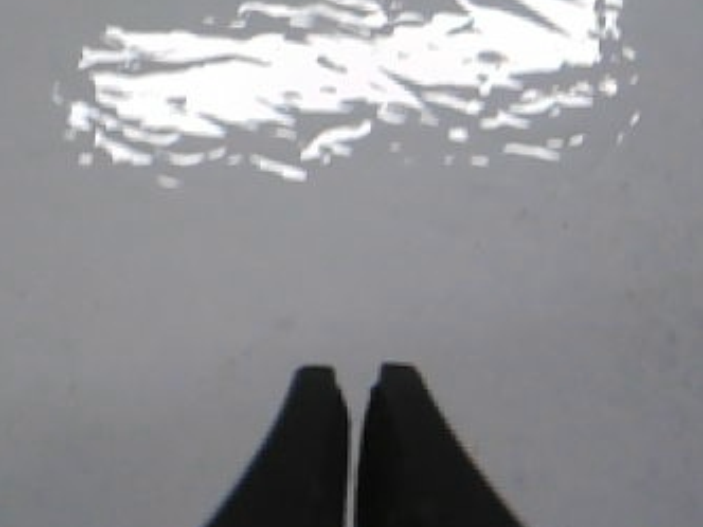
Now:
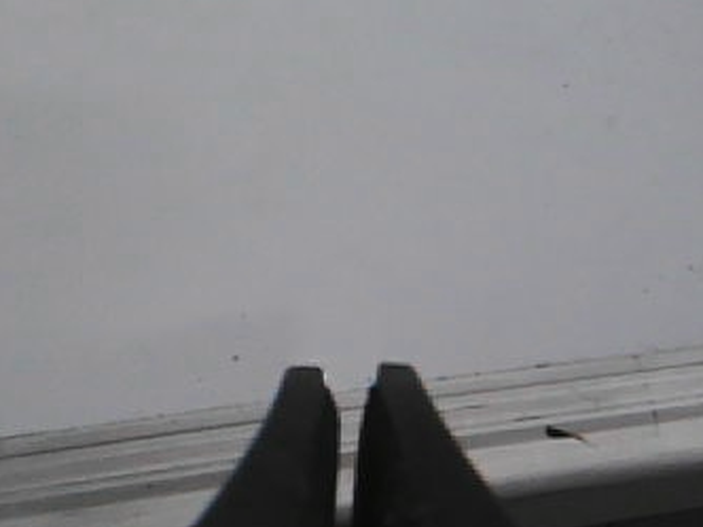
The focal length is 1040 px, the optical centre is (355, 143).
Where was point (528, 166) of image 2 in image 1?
out of view
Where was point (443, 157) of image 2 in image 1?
out of view
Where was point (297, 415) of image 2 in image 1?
on the gripper
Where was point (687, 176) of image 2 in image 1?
[595, 522]
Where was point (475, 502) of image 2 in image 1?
on the gripper
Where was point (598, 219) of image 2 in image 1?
out of view
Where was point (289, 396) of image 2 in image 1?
on the gripper
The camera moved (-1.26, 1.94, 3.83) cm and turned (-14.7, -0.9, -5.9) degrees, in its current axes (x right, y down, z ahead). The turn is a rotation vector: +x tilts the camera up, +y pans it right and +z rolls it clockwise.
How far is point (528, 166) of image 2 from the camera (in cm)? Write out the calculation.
In image 1: out of view, so can't triangulate
Depth ≈ 18.3 cm
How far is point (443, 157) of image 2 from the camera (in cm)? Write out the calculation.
In image 1: out of view, so can't triangulate
Depth ≈ 18.0 cm
